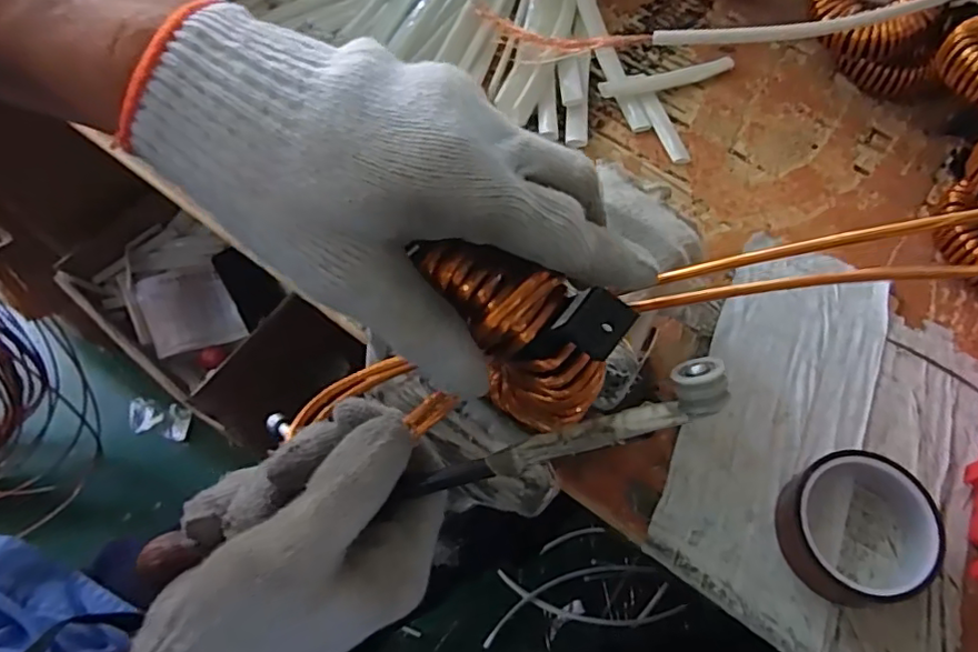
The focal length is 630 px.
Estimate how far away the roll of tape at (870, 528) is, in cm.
39.7
